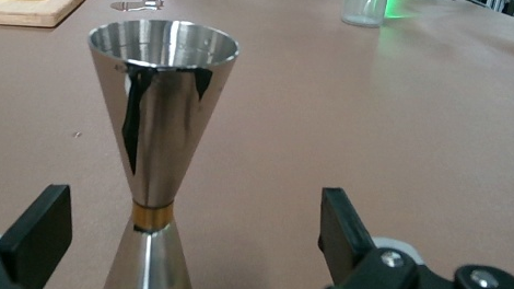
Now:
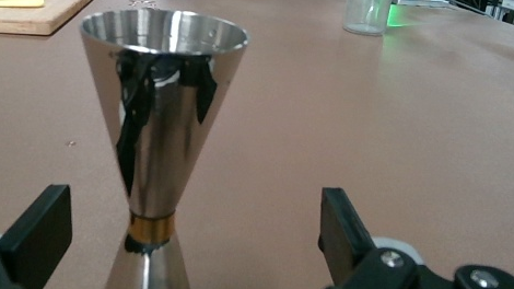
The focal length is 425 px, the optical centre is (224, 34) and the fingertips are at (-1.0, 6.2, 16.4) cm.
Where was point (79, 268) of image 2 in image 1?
[87, 250]
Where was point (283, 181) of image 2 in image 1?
[280, 173]
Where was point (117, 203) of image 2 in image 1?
[121, 190]
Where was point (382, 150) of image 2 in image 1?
[375, 143]
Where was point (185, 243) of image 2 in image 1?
[183, 229]
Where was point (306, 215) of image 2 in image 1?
[301, 206]
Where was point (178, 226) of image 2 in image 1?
[177, 213]
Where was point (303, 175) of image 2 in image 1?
[299, 168]
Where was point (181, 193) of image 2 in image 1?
[179, 184]
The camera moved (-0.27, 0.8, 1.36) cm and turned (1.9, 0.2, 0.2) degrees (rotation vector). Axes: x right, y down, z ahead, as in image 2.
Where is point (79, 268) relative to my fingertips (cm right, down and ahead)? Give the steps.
Same point in image 1: (87, 250)
Lens distortion: small
With the camera's turn undone = (87, 250) rotated by (-1.9, -0.2, -0.2) degrees = (84, 269)
Parallax in x = 84 - 79 = 5 px, too small to triangulate
Estimated depth ~ 17.7 cm
Right of the camera ~ -6.1 cm
Down from the camera ~ 9.9 cm
Offset = (right, down, depth) - fingertips = (-6.1, 9.9, 17.7) - (-1.0, 6.2, 16.4) = (-5.1, 3.7, 1.3) cm
If I closed now, would that point be between the fingertips? no
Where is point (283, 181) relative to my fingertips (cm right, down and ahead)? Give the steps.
Same point in image 1: (280, 173)
Lens distortion: small
With the camera's turn undone = (280, 173) rotated by (-1.9, -0.2, -0.2) degrees = (280, 189)
Parallax in y = 189 - 181 = 8 px, too small to triangulate
Estimated depth ~ 25.6 cm
Right of the camera = (x - centre x) * depth / focal length = (283 - 224) * 25.6 / 425 = 3.6 cm
Down from the camera = (y - centre y) * depth / focal length = (181 - 34) * 25.6 / 425 = 8.9 cm
Offset = (right, down, depth) - fingertips = (3.6, 8.9, 25.6) - (-1.0, 6.2, 16.4) = (4.6, 2.7, 9.2) cm
If I closed now, would that point be between the fingertips? no
